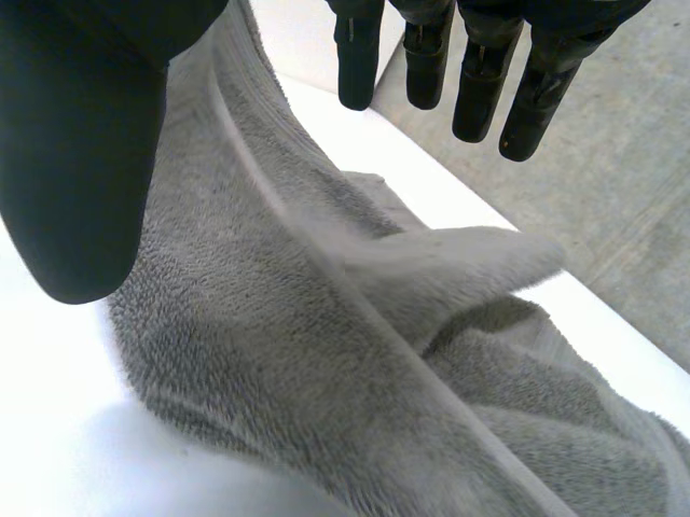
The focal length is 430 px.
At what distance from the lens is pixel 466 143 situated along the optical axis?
746 millimetres

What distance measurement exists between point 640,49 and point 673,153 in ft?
0.487

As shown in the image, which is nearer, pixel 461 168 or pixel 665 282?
pixel 665 282

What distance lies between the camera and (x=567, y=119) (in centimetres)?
61.8

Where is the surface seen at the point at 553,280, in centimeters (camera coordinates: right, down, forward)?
(28.0, 3.4, 55.8)

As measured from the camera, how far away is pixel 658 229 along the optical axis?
1.749ft

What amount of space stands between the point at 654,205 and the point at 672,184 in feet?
0.097

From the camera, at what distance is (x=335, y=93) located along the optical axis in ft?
2.789

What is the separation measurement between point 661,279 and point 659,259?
26mm

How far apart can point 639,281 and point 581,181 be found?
157 mm

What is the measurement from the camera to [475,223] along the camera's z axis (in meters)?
0.589

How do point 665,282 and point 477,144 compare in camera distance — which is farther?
point 477,144

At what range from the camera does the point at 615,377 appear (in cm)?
42.4

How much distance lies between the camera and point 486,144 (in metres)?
0.715

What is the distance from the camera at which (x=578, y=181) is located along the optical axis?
1.984 feet

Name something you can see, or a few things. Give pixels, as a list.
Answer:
- towel (325, 366)

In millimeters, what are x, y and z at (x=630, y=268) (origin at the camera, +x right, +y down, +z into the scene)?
(380, 18, 554)
